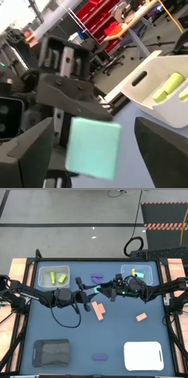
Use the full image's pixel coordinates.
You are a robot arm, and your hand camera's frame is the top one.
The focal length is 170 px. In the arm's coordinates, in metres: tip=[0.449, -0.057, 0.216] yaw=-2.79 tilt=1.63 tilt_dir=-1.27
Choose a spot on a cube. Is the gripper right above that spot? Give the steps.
Cube: pixel (92, 148)
Where the gripper would land: (93, 123)
Gap right in the image ≈ -0.007 m
Gap up in the image ≈ -0.014 m
Image right, in the arm's axes = (cos(yaw), sin(yaw)) = (cos(-2.79), sin(-2.79)) = (-0.939, -0.344)
Image up, in the arm's axes = (-sin(yaw), cos(yaw)) = (0.344, -0.939)
Move = gap right × image right + gap up × image up = -0.007 × (-0.939, -0.344) + (-0.014) × (0.344, -0.939) = (0.002, 0.016) m
Goal = tip + move = (0.449, -0.057) + (0.002, 0.016) = (0.451, -0.041) m
Distance to move = √(0.002² + 0.016²) = 0.016 m
Lined up (within 0.02 m)? 0.016 < 0.02, so yes
